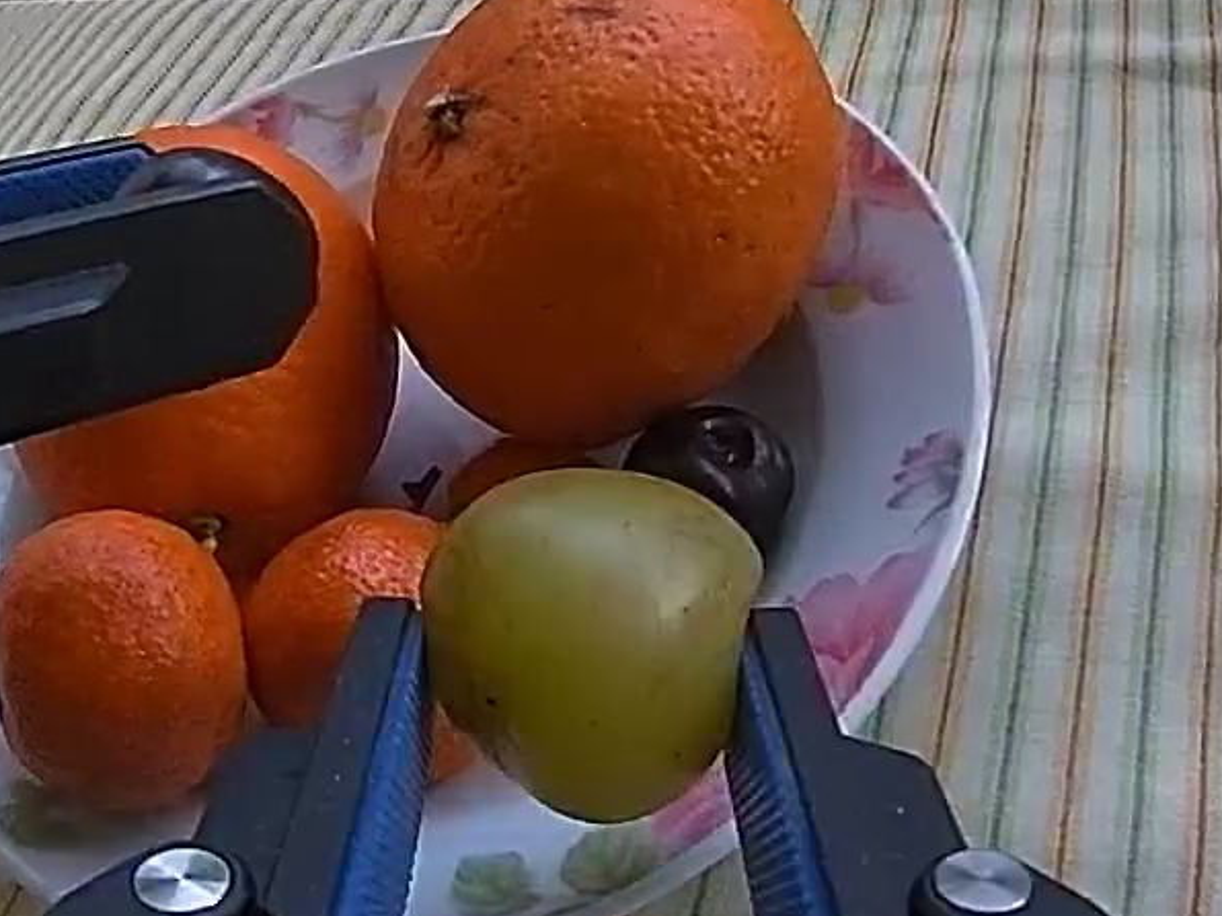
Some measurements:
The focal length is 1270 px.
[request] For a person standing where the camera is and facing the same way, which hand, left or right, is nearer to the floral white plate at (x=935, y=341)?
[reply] right
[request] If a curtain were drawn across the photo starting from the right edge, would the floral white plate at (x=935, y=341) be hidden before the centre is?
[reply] yes
